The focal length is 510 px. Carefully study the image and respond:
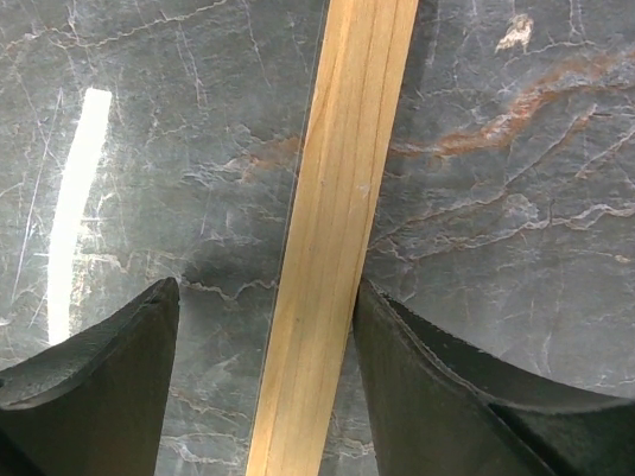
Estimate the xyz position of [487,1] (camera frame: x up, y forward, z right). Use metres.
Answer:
(0.062, 0.139, 0.044)

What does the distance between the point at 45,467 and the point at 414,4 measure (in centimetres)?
12.8

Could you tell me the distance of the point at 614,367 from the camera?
0.526 feet

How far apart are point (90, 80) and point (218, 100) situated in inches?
1.50

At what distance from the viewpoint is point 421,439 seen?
86 mm

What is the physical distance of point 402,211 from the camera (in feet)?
0.493

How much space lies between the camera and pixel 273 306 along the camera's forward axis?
0.156 metres

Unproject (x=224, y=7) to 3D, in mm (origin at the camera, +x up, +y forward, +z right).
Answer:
(64, 138, -26)

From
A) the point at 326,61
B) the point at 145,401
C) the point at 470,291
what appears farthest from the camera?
the point at 470,291

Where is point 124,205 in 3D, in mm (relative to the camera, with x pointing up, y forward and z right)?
(10, 149, -58)

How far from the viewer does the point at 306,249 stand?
0.140 metres

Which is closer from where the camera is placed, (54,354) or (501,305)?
(54,354)

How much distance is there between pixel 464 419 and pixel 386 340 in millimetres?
41

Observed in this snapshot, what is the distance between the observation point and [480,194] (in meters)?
0.149

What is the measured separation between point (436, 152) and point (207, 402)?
104 millimetres

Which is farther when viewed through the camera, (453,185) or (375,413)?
(453,185)

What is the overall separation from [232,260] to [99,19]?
0.079 meters

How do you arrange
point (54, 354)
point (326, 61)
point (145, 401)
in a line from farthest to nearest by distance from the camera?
point (326, 61) > point (145, 401) > point (54, 354)

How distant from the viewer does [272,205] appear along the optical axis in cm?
15.0

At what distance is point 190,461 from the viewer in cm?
16.7

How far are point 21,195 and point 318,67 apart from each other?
9.7cm

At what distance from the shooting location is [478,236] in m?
0.152

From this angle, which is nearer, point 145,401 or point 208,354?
point 145,401
